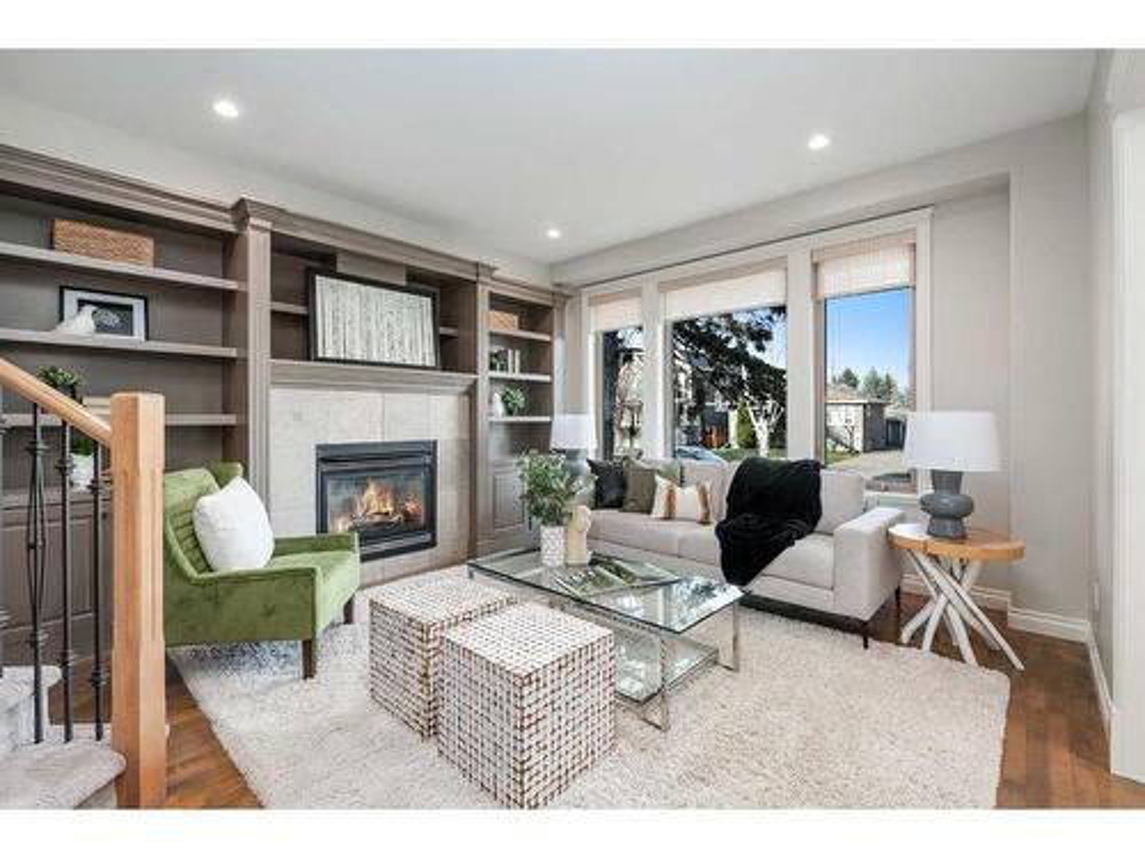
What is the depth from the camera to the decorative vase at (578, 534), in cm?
281.8
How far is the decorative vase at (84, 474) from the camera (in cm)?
259.4
